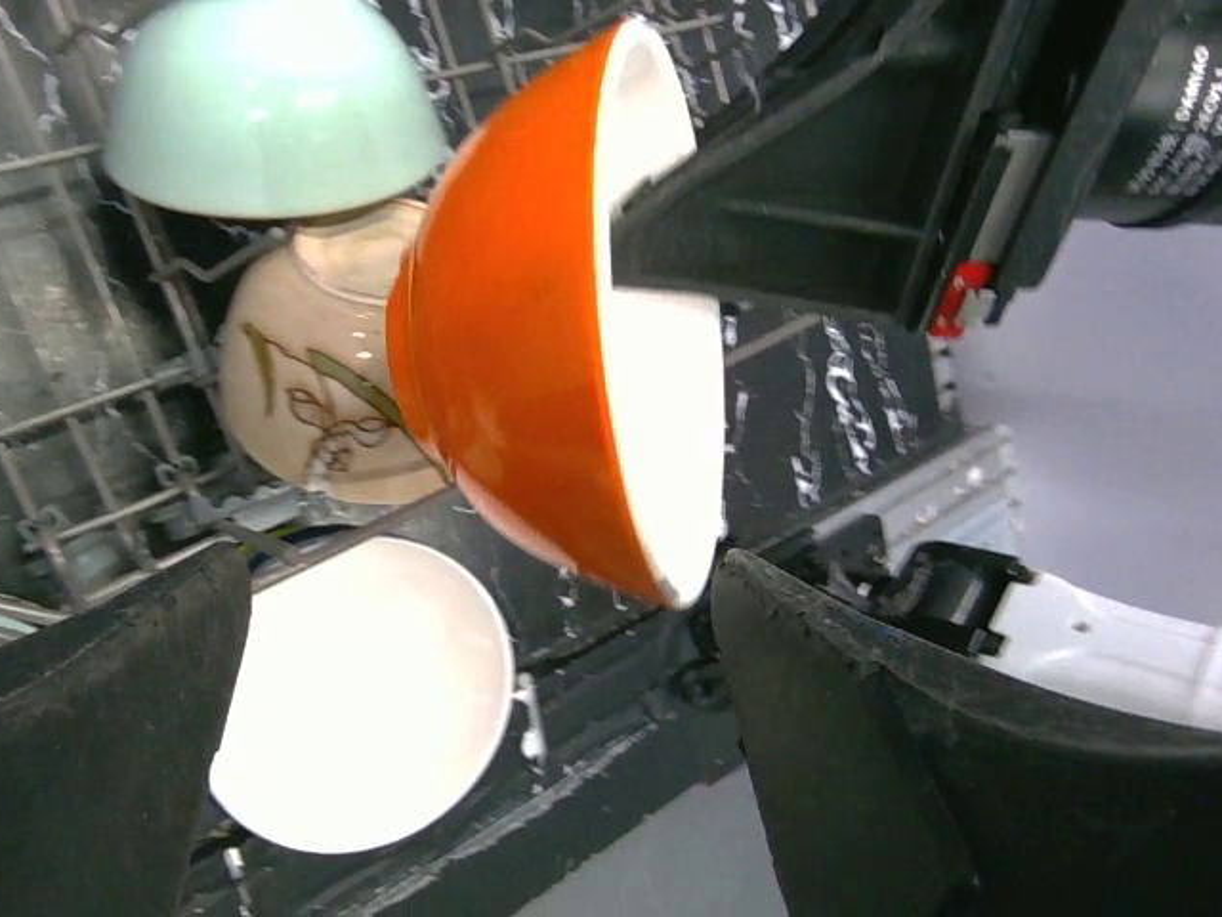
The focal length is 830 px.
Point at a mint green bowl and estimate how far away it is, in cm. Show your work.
Position in the image: (272, 106)
Endpoints: (111, 108), (432, 108)
Apparent size = 432 − 111 = 321 px
Actual size ≈ 10.4 cm
Depth = focal length × actual size ÷ apparent size = 830 × 10.4 ÷ 321 = 26.9 cm
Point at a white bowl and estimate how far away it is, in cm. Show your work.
Position in the image: (379, 669)
Endpoints: (331, 853), (412, 542)
Apparent size = √((412 − 331)² + (853 − 542)²) = 321 px
Actual size ≈ 11.8 cm
Depth = focal length × actual size ÷ apparent size = 830 × 11.8 ÷ 321 = 30.5 cm
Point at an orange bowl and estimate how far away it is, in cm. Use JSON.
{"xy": [558, 371], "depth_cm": 12.7}
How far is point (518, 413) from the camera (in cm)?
13.6
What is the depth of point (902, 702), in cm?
8.3
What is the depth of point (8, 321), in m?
0.324
